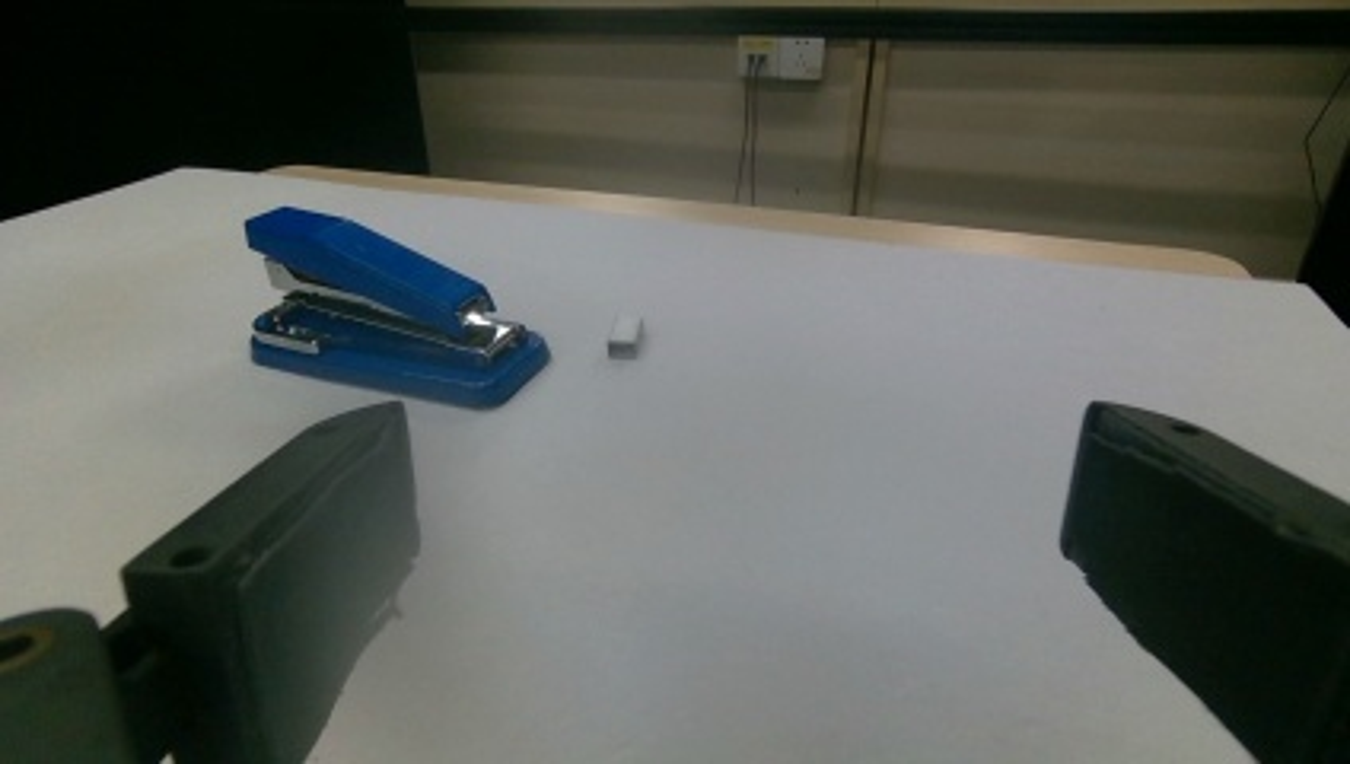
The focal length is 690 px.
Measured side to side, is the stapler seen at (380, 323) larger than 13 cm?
no
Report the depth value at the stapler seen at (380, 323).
11.3 in, roughly.
